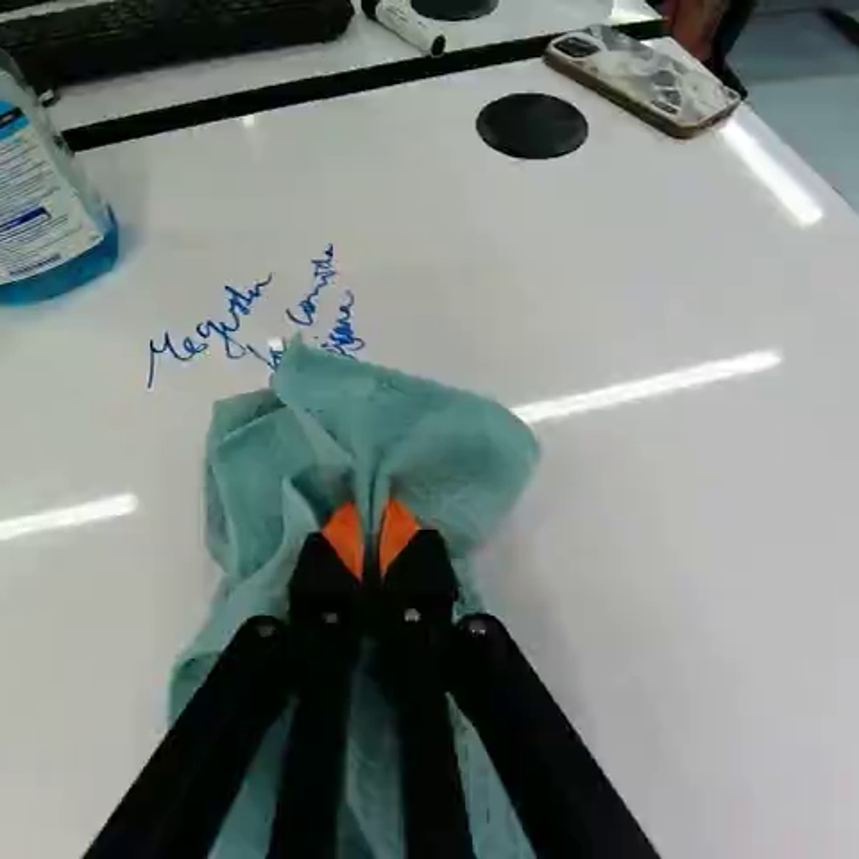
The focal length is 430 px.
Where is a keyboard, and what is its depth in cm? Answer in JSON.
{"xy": [170, 38], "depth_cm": 39.1}
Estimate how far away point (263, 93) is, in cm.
38.9
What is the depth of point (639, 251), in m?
0.292
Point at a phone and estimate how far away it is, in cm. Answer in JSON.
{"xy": [645, 81], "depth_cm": 35.4}
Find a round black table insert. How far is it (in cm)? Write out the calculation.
Location: (534, 127)
Endpoints: (476, 126), (587, 126)
Size in pixels = 587 - 476 = 111 px
True size ≈ 9.1 cm
Distance from the camera = focal length * true size / size in pixels = 430 * 9.1 / 111 = 35.3 cm
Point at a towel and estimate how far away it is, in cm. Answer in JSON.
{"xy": [405, 430], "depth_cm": 17.6}
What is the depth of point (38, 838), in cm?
17.3
